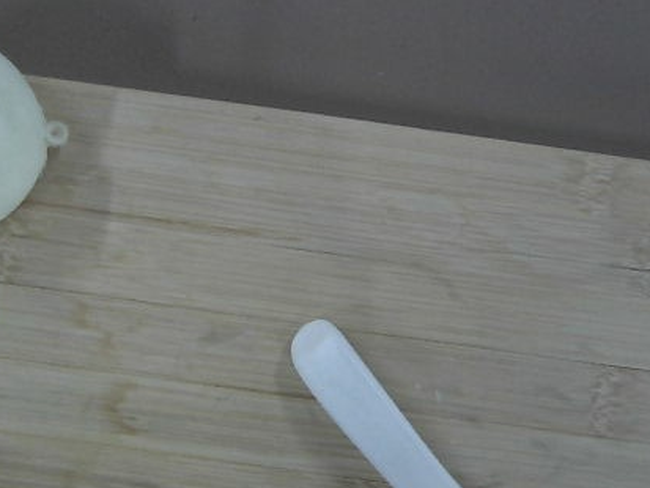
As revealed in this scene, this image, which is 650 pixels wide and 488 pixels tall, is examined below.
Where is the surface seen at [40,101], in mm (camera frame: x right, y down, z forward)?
(-85, -43, 223)

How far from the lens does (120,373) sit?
9.01 inches

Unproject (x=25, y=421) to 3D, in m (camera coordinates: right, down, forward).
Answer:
(-0.090, 0.054, 0.230)

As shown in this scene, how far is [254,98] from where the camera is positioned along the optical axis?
0.775 feet

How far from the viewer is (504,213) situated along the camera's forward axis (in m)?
0.224

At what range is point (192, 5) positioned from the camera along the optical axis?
23.4 centimetres

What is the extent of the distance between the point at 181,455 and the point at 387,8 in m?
0.155

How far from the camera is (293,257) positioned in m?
0.226

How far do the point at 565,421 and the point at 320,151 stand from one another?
11.3 cm

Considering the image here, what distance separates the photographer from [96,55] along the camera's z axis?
0.236 metres

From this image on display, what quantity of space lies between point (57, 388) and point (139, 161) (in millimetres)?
73

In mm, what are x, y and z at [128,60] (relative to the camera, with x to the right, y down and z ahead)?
(-63, -59, 236)

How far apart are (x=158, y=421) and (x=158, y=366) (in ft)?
0.055

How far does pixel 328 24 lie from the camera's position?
23.4 cm

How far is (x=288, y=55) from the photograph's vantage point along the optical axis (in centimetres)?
23.5

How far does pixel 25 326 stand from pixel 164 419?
5.0 centimetres

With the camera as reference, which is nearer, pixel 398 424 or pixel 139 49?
pixel 398 424

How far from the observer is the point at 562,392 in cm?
22.8
